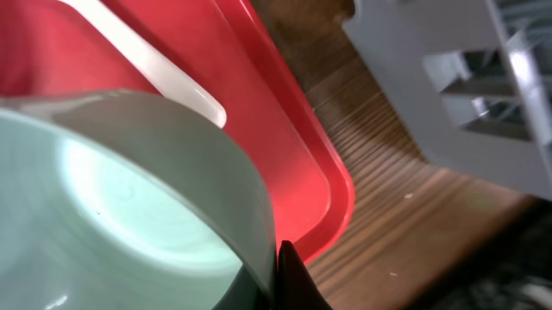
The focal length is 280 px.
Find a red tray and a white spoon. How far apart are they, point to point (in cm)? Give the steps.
Red tray: pixel (60, 59), depth ≈ 16.0 cm
White spoon: pixel (177, 86), depth ≈ 17.4 cm
Difference in the image plane ≈ 6.4 cm
Depth difference = 17.4 - 16.0 = 1.4 cm
Straight-line distance = sqrt(difference in the image plane^2 + depth difference^2) = sqrt(6.4^2 + 1.4^2) = 6.6 cm
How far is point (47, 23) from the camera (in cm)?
15.4
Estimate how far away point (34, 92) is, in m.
0.161
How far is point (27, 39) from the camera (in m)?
0.154
